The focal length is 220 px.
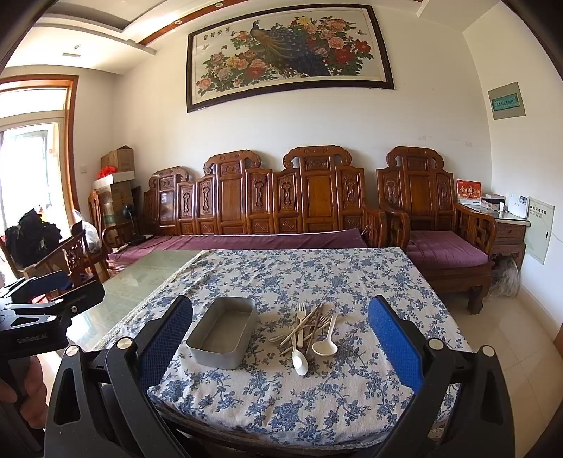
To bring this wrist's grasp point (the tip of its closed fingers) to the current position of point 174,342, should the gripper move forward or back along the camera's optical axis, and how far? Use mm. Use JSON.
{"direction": "back", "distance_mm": 40}

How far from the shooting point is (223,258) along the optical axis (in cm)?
98.6

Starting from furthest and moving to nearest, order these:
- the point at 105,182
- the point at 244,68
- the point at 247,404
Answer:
the point at 105,182 > the point at 244,68 > the point at 247,404

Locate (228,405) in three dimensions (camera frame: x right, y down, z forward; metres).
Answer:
(-0.096, 0.311, 0.307)

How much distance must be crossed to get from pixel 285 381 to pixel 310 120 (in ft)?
5.538

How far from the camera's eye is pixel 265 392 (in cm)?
34.0

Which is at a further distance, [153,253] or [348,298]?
[153,253]

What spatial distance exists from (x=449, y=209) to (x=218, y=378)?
1.853 m

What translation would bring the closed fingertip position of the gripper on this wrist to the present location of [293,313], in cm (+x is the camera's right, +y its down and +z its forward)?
(3.7, 17.3, 44.8)

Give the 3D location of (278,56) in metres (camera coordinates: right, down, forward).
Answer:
(-0.019, -1.528, 1.352)

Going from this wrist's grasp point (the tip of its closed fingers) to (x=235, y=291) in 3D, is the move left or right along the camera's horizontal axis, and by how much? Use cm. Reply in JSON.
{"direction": "left", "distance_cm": 15.1}

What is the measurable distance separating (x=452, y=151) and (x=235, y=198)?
75.86 inches

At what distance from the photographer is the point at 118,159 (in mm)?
1713

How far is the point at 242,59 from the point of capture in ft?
4.620

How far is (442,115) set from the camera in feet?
4.019

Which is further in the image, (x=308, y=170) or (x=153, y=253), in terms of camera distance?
(x=308, y=170)

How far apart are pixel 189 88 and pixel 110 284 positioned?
182.5 cm

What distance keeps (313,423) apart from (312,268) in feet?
1.967

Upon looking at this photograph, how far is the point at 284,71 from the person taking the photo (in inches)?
55.07

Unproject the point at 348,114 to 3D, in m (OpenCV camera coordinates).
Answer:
(0.536, -0.965, 1.440)

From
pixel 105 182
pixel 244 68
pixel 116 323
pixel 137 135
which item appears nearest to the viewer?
pixel 116 323

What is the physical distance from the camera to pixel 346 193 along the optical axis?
60.89 inches

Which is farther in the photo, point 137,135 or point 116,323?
point 137,135

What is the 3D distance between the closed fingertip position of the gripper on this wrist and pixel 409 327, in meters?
0.076

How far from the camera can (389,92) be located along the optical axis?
129.4 centimetres

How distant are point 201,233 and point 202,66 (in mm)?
1615

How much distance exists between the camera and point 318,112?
1.486m
